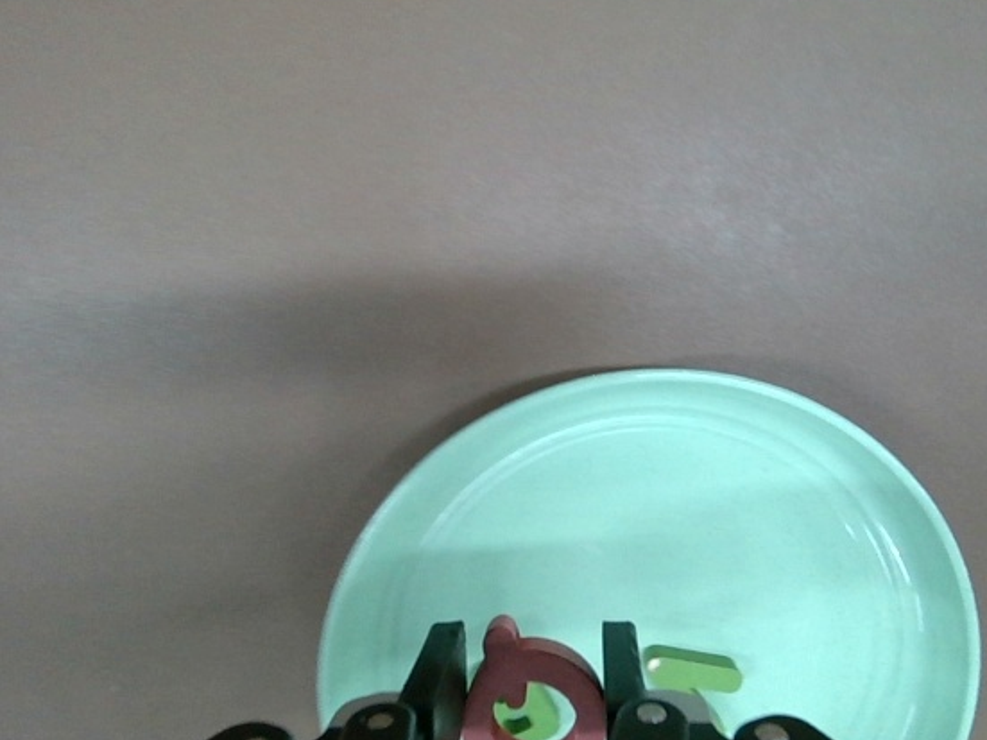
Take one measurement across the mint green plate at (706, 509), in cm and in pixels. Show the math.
Actual size ≈ 18.0 cm
Edges: (368, 526), (975, 610)
Apparent size = √((975 − 368)² + (610 − 526)²) = 613 px
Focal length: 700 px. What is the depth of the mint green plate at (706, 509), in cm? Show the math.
Depth = focal length × actual size ÷ apparent size = 700 × 18.0 ÷ 613 = 20.6 cm
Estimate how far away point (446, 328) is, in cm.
21.1
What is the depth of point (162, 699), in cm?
23.0
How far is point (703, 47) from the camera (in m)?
0.199
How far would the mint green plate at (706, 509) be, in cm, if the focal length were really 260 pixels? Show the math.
Depth = focal length × actual size ÷ apparent size = 260 × 18.0 ÷ 613 = 7.6 cm
